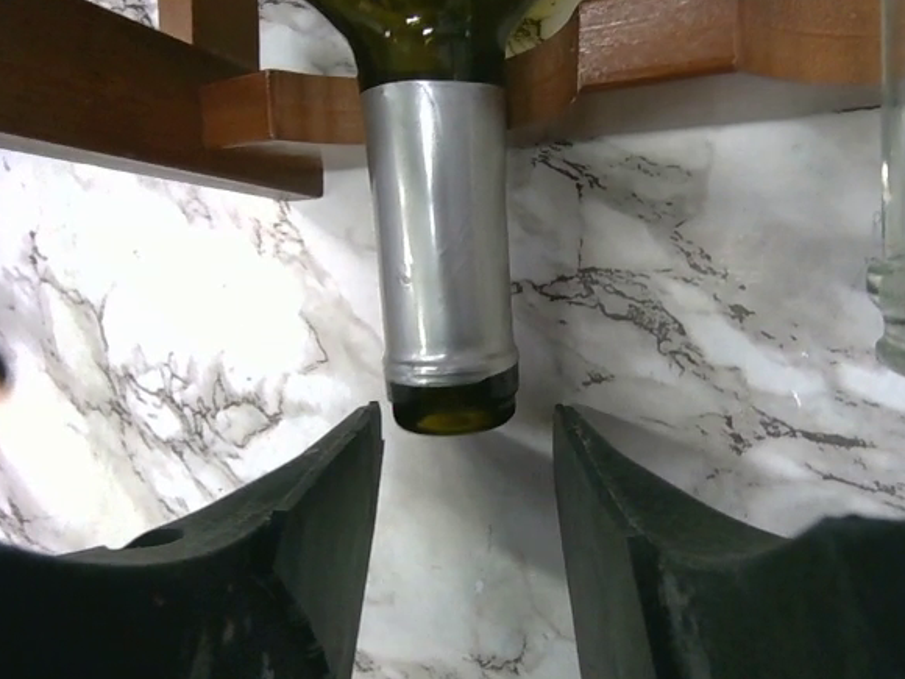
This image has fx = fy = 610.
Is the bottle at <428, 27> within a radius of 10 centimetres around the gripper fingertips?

yes

